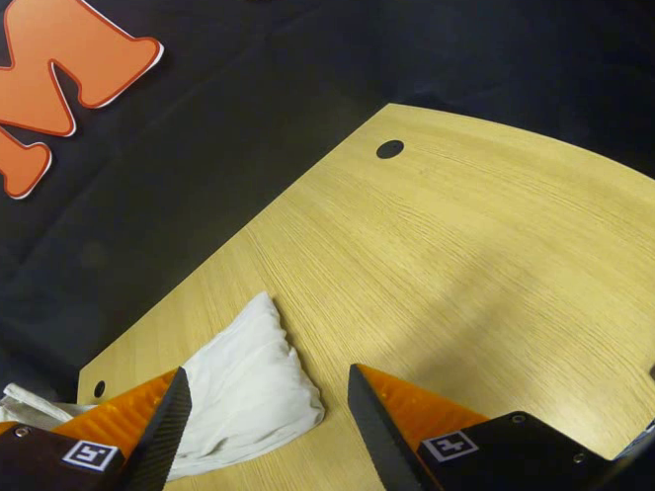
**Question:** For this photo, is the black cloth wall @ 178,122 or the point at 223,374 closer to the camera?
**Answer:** the point at 223,374

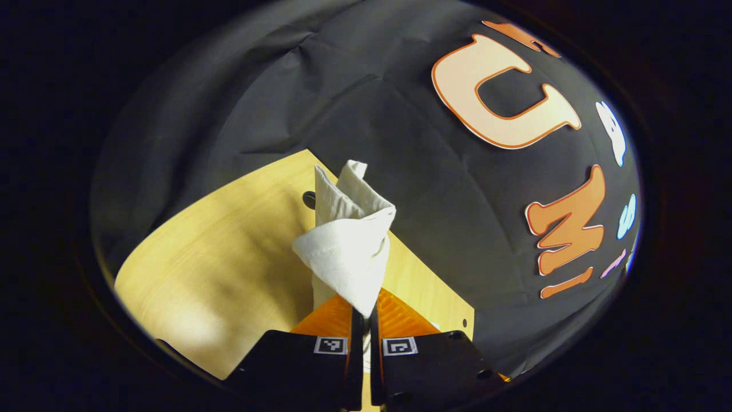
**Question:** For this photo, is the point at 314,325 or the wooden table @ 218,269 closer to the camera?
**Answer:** the point at 314,325

